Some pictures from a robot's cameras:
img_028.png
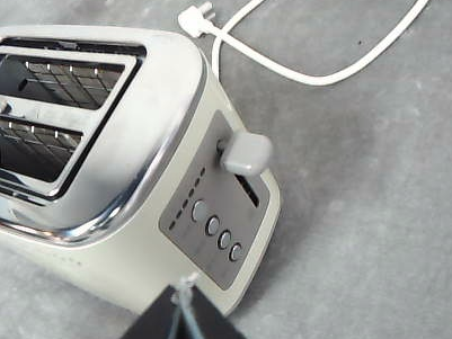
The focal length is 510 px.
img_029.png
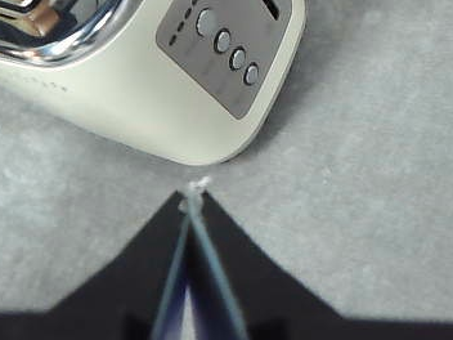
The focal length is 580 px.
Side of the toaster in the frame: left.
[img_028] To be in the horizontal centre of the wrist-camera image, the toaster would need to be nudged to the right.
